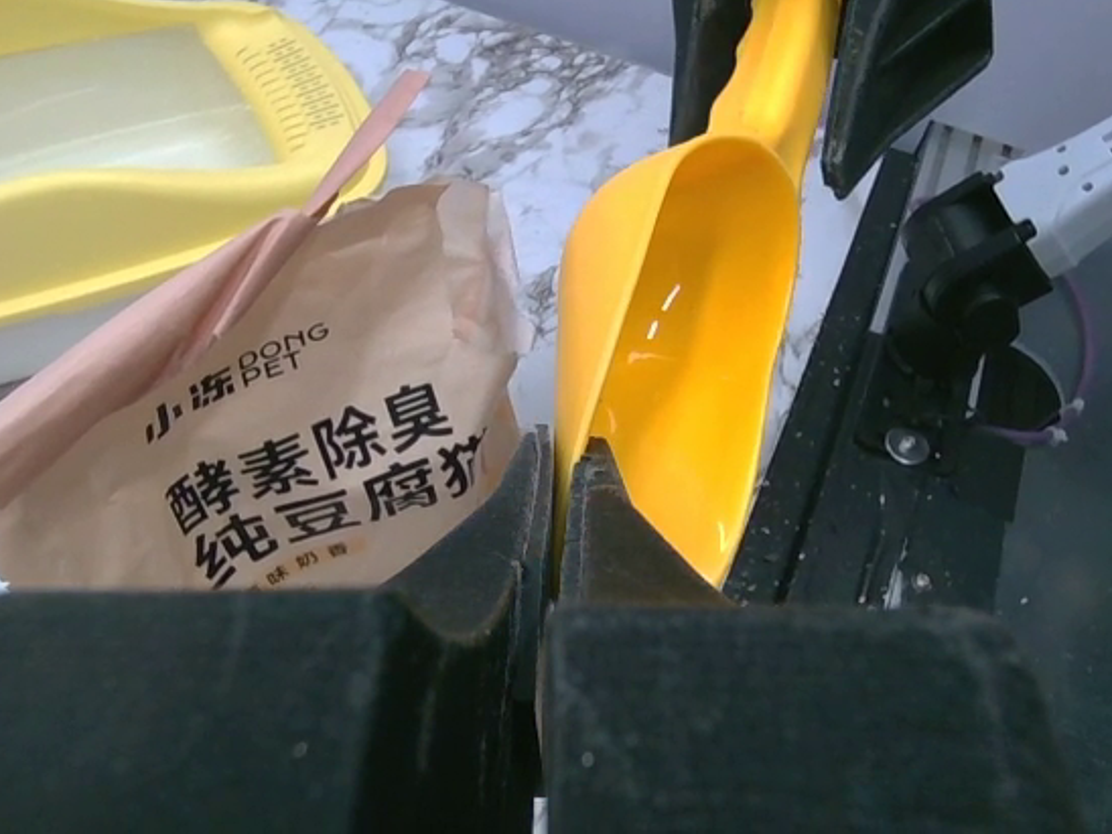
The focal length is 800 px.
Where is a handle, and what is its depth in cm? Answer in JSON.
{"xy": [772, 98], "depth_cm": 19.8}
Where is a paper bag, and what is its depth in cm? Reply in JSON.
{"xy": [289, 419], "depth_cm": 27.8}
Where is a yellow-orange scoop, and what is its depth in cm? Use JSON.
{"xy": [676, 274], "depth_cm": 19.6}
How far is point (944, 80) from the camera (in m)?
0.246
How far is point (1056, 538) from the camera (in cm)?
52.1
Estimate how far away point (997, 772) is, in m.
0.030
